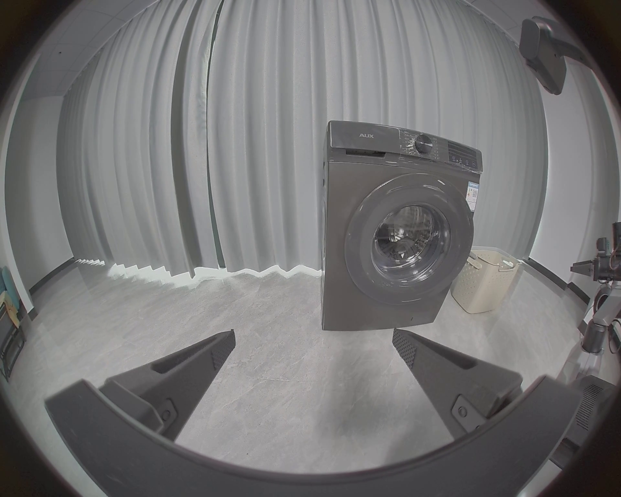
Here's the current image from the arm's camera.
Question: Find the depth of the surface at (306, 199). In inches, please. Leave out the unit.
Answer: 40.3

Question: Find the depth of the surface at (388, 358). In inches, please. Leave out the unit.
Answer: 23.2

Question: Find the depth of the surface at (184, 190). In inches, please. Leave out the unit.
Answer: 36.0

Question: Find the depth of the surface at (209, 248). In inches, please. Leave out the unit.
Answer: 44.2

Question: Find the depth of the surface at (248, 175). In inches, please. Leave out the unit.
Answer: 37.3

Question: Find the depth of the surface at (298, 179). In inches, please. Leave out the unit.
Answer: 38.5

